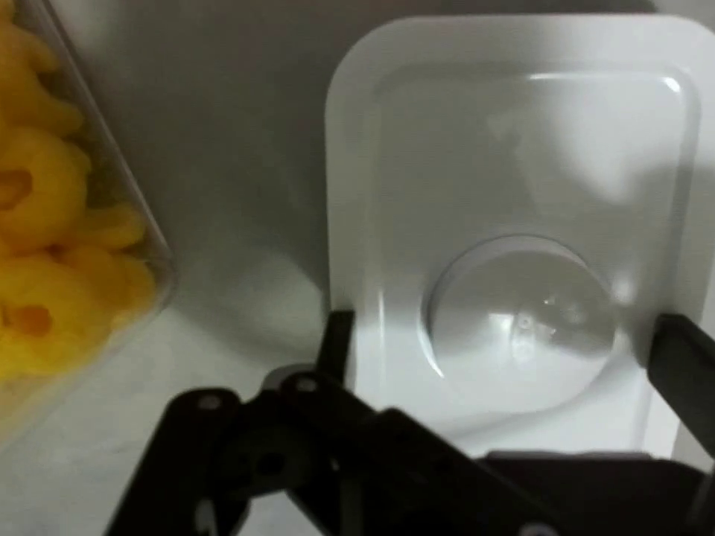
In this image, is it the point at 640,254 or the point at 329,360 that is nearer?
the point at 329,360

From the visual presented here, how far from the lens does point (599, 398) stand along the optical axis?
0.556ft

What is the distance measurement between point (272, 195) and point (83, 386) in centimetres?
11.3

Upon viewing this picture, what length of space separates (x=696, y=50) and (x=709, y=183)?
3.5 cm

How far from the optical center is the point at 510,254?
0.147 meters

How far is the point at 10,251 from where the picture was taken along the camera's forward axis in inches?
6.39

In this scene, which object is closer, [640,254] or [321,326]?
[640,254]

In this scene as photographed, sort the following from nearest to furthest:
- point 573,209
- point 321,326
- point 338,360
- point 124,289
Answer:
point 338,360 < point 573,209 < point 124,289 < point 321,326

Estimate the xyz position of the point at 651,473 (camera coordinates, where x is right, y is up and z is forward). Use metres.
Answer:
(0.049, -0.035, 0.088)

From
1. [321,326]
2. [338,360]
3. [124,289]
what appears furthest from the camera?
[321,326]

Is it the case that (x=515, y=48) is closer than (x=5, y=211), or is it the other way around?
(x=515, y=48)

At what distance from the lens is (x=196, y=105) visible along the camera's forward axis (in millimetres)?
183

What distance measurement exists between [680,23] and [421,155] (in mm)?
72

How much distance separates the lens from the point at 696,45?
131 millimetres

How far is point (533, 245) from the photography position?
150 mm

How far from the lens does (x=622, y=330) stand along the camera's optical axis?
16.1 cm

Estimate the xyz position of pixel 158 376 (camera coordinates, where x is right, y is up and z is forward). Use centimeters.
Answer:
(-7.7, -4.2, 22.1)

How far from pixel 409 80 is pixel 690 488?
113 mm

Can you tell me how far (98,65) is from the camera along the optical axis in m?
0.182

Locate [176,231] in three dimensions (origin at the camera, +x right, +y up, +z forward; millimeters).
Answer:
(-63, 13, 199)

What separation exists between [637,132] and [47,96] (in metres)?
0.169

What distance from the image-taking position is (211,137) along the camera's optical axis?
186mm

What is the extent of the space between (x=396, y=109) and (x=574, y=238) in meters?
0.063
